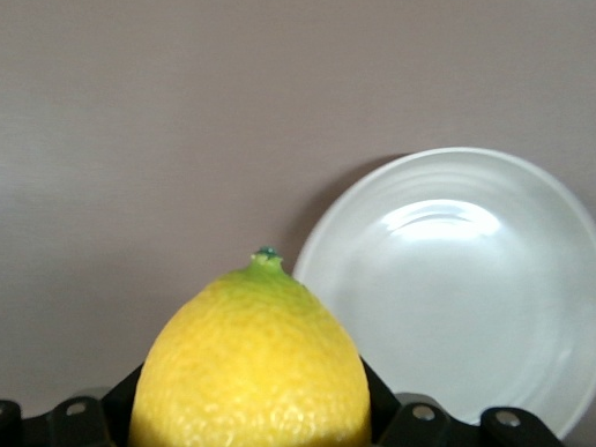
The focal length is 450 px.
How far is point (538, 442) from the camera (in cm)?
9.2
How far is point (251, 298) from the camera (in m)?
0.111
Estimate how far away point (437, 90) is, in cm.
27.4
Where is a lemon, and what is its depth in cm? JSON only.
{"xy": [252, 389], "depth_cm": 9.4}
